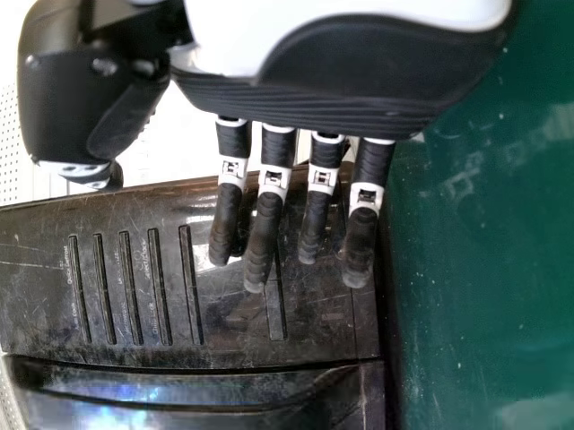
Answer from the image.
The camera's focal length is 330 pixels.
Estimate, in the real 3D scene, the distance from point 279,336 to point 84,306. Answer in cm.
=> 10.8cm
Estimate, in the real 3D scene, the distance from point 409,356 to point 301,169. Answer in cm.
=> 10.5cm
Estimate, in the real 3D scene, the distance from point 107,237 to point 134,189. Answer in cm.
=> 3.0cm
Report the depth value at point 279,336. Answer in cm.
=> 15.0cm
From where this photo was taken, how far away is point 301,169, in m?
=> 0.160m
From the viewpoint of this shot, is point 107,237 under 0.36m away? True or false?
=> True
